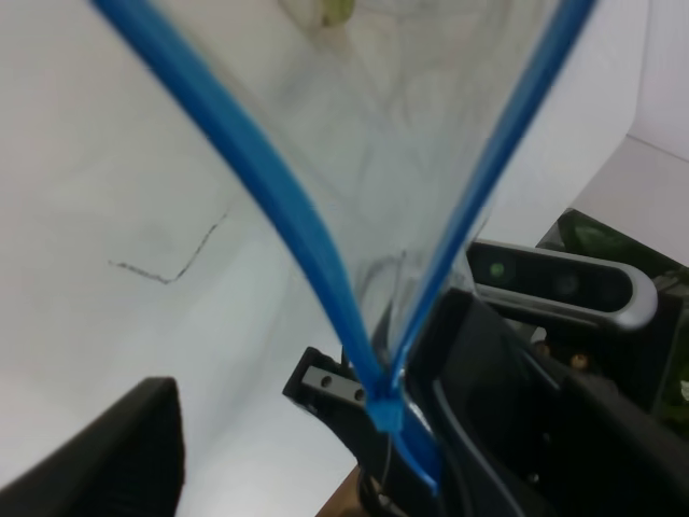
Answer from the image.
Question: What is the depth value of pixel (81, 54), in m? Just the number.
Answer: 0.203

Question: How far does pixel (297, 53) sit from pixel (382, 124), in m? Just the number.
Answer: 0.080

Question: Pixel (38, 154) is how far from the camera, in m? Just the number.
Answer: 0.211

